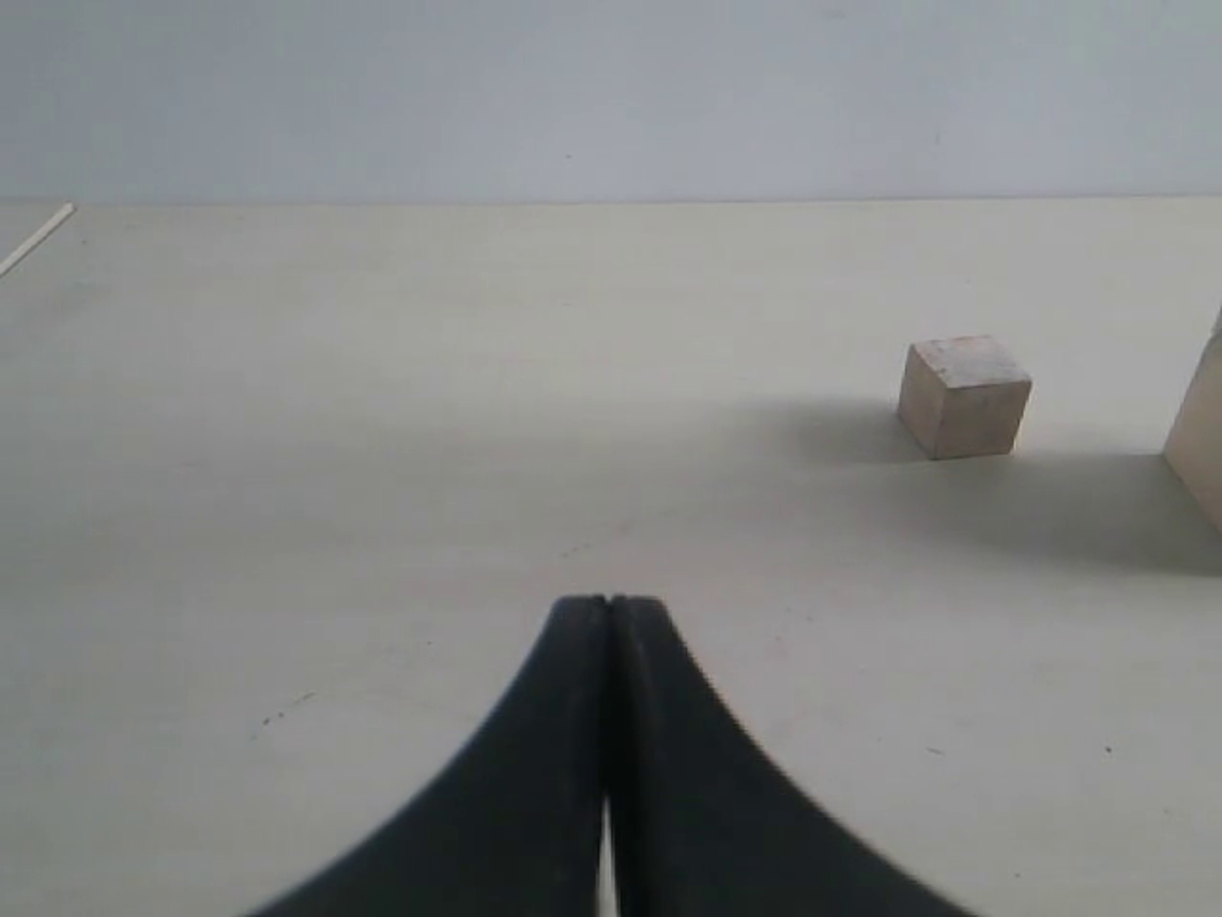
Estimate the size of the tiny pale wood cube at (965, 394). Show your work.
Real span ≈ 5.5 cm
Endpoints: (965, 337), (965, 455)
Span in pixels = 455 - 337 = 118 px
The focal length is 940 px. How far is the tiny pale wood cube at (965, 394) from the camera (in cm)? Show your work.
Depth = focal length × real span / span in pixels = 940 × 5.5 / 118 = 43.8 cm
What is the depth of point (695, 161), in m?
0.652
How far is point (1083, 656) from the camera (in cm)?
33.8
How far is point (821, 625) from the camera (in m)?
0.349
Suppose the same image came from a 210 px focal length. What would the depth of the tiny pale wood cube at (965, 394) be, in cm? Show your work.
Depth = focal length × real span / span in pixels = 210 × 5.5 / 118 = 9.8 cm
